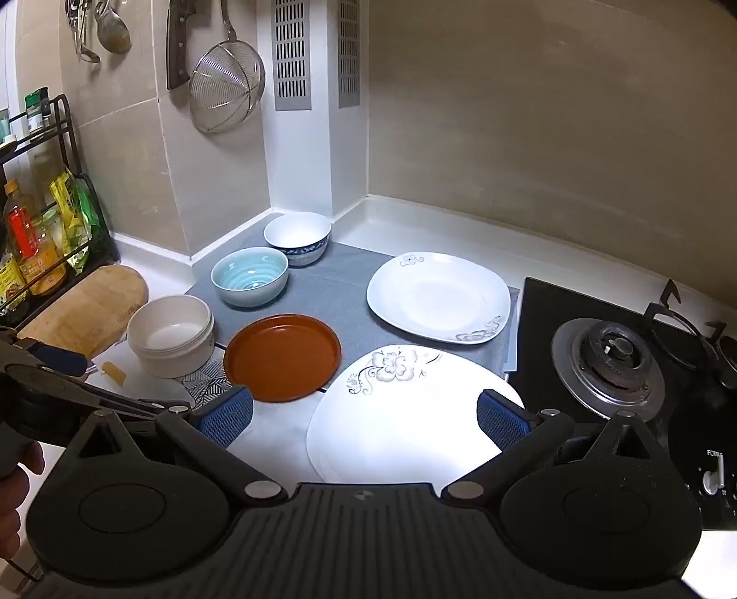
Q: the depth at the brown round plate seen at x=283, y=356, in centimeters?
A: About 42.1 centimeters
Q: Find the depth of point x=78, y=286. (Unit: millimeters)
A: About 514 millimeters
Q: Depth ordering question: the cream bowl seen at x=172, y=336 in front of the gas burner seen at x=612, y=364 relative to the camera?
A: No
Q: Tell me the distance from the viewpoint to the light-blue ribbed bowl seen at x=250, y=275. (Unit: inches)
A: About 20.8 inches
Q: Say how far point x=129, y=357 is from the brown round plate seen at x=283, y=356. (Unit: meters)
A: About 0.228 meters
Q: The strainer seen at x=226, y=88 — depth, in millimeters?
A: About 411 millimeters
